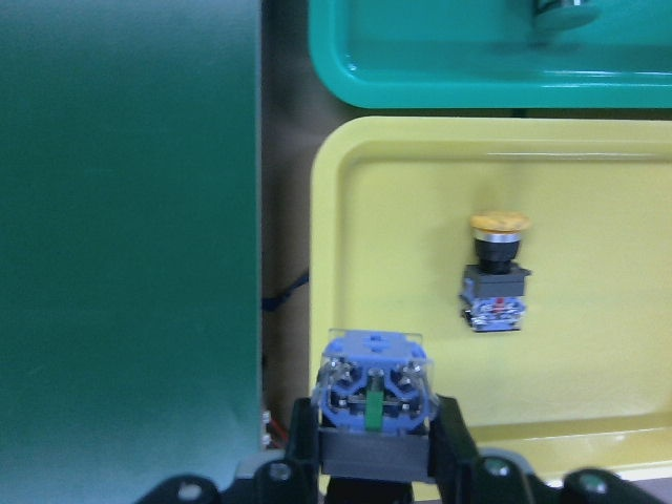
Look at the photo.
(1) Where in the image do you see a yellow-capped button, and how far from the camera (in inches)?
Solution: (498, 252), 12.2 inches
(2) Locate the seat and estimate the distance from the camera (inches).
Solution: No seat in this image
